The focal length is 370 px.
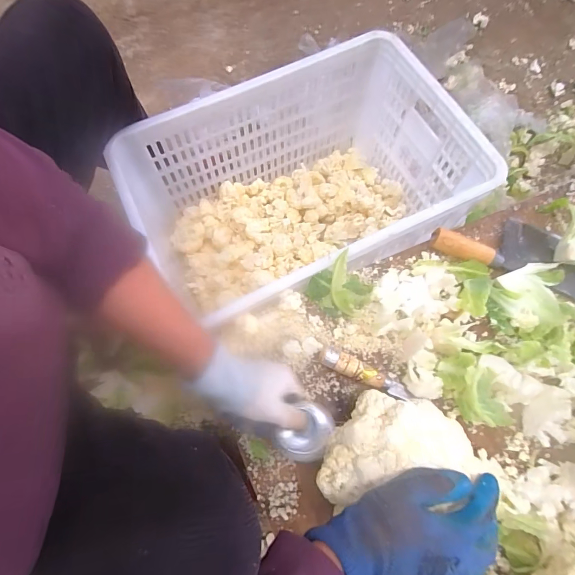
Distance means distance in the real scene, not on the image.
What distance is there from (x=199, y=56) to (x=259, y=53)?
0.540ft

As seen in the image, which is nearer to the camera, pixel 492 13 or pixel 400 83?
pixel 400 83

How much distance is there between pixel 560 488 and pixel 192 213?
0.753 m

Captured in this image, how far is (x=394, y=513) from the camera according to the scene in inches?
12.72

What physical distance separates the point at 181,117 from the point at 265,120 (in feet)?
0.557

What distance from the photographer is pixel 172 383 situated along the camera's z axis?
737mm

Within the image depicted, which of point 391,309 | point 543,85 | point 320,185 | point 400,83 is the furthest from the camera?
point 543,85

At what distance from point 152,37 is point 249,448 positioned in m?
1.104

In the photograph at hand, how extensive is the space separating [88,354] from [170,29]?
91.3 cm

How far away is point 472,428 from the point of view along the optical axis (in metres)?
0.481

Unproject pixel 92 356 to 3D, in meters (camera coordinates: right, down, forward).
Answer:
(-0.387, 0.138, 0.726)

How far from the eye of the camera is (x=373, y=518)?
1.058 ft

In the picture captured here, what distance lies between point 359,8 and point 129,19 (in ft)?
2.204

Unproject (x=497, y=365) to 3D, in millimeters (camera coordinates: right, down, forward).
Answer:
(261, 97, 470)

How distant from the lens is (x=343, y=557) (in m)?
0.306

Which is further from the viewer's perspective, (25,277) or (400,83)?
(400,83)

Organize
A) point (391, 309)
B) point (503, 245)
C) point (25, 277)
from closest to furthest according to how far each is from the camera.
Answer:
point (25, 277), point (391, 309), point (503, 245)

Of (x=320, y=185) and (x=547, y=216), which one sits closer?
(x=547, y=216)

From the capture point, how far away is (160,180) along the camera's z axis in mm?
696

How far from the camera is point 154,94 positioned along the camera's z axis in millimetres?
993

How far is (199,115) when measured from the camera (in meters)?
0.607

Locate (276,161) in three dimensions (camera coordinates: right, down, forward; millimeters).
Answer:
(-26, -278, 820)

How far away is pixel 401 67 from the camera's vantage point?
648 mm
